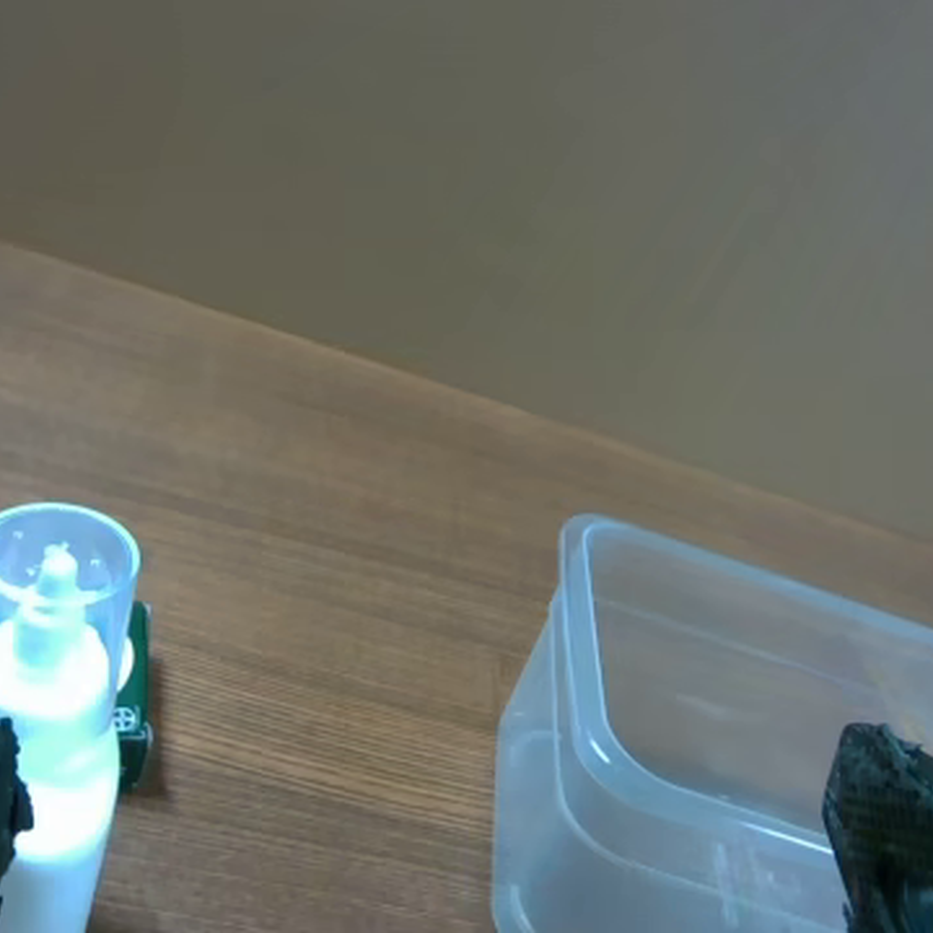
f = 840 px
Determine whether the green box at (143, 760) is within 100 millimetres of the end-effector fingertips. (yes/no) no
